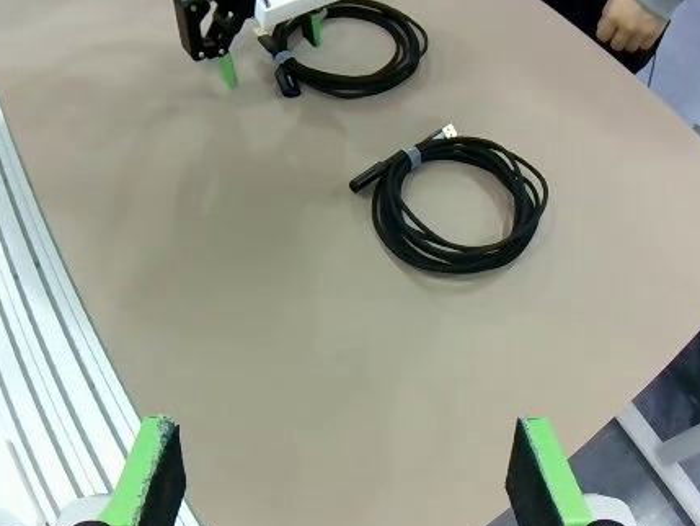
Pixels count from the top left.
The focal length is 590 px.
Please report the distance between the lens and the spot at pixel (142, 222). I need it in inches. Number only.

18.3

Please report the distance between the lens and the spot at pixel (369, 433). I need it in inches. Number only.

15.3

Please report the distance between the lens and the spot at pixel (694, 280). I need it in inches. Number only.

18.2

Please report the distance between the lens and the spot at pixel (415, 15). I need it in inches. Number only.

24.2

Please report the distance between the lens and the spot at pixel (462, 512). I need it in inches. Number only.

14.3

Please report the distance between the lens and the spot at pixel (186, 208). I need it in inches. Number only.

18.6

